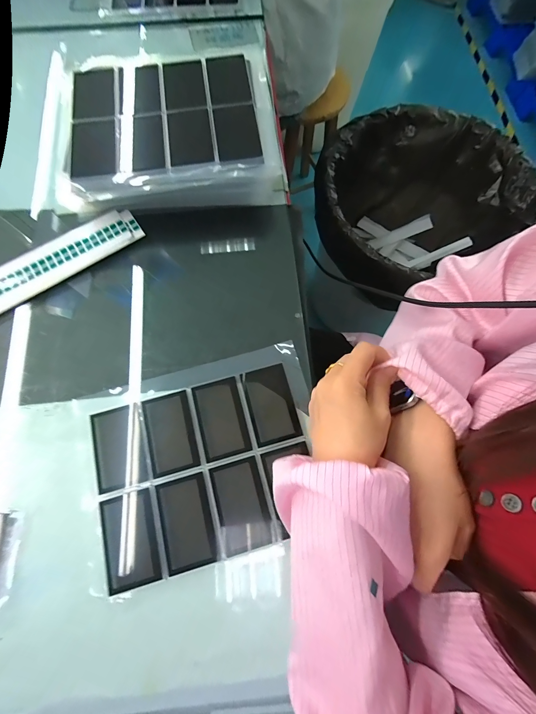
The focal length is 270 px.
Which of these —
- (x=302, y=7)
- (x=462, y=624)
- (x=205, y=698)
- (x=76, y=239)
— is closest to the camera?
(x=462, y=624)

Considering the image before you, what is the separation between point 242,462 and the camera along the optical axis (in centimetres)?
28.7

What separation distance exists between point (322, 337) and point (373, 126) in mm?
586

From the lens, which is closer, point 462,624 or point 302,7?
point 462,624

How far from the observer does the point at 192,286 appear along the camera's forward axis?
351 millimetres

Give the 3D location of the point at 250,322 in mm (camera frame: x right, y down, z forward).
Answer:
(-22, -43, 338)

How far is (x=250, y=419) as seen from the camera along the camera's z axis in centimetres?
30.2

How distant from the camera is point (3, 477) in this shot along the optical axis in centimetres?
29.2

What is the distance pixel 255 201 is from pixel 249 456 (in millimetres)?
327

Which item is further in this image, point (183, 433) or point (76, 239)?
point (76, 239)

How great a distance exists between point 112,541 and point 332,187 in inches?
29.18

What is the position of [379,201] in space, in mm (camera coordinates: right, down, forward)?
(364, -508, 874)

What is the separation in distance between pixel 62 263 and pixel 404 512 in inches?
18.24

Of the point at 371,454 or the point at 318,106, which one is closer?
the point at 371,454

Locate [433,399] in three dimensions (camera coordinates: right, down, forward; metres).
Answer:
(0.143, 0.037, 0.231)

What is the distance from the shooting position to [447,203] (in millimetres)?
816

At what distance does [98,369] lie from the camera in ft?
1.039

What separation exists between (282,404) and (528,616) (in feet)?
0.754

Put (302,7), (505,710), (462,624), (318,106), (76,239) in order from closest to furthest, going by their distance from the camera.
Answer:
(505,710) < (462,624) < (76,239) < (302,7) < (318,106)

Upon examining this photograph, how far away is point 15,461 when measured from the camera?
0.977ft

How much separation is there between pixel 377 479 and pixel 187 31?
0.745 metres

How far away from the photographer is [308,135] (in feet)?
3.789

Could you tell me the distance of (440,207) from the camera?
0.834 meters
